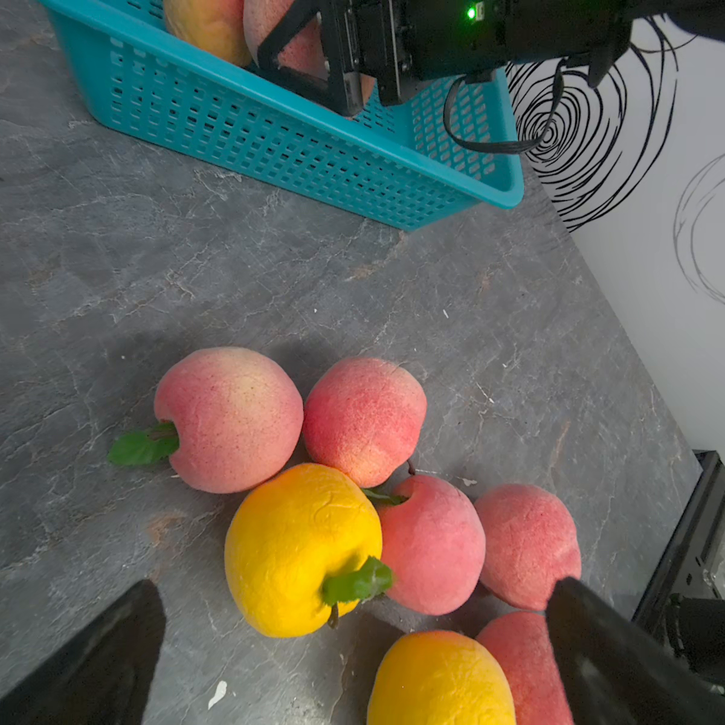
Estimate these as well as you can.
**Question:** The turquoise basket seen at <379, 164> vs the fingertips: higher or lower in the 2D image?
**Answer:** Higher

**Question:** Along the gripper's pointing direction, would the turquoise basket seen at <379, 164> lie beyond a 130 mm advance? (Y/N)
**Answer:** Y

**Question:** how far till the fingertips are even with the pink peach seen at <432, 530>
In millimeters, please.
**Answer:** Roughly 101 mm

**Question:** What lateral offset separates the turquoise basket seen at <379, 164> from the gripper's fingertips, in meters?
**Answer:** Right 0.018 m

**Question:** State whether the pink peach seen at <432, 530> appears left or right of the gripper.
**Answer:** Right

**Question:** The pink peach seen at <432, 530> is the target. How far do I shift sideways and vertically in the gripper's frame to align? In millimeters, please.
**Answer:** Right 44 mm and down 91 mm

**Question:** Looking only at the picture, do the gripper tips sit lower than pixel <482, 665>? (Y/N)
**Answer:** N

